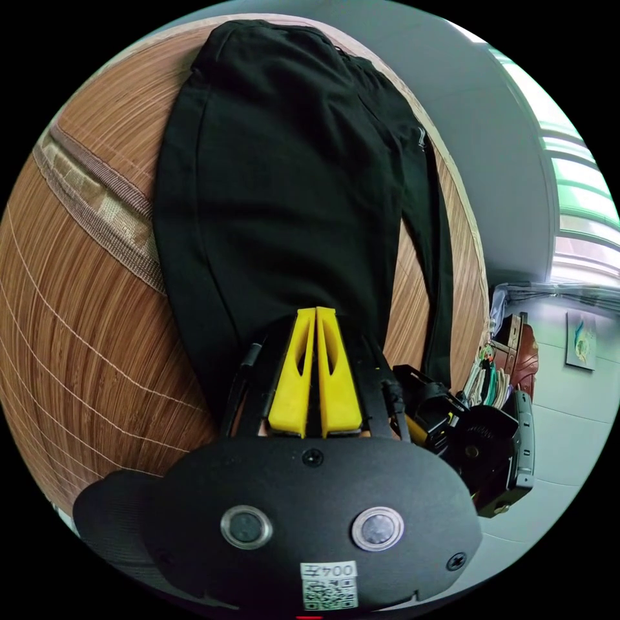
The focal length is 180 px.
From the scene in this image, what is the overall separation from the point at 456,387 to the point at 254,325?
3.042 ft

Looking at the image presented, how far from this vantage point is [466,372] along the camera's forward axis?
2.395 ft

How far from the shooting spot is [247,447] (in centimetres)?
4.7

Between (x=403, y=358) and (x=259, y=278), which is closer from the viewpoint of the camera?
(x=259, y=278)

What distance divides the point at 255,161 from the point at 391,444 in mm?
200

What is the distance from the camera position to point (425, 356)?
0.332m

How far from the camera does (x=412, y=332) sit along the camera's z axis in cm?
29.0

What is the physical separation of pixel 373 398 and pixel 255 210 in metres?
0.150

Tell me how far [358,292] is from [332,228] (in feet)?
0.238

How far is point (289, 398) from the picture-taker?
6.9 cm

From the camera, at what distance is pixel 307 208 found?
149mm

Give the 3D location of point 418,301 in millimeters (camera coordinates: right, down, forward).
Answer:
(185, -25, 288)

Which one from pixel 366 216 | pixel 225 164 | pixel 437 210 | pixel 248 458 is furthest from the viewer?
pixel 437 210

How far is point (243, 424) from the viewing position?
0.192 ft

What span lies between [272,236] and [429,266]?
28.8cm

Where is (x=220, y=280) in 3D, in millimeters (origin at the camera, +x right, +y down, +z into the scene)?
(-72, -27, 129)

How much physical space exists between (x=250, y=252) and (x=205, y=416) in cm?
14.8

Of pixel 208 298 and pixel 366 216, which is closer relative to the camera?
pixel 208 298

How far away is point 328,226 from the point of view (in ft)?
0.537

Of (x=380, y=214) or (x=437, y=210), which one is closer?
(x=380, y=214)

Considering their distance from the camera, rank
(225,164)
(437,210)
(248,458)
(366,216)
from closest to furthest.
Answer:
1. (248,458)
2. (225,164)
3. (366,216)
4. (437,210)

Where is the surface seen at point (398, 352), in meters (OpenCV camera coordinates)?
(0.138, 0.059, 0.273)

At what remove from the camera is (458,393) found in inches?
26.20
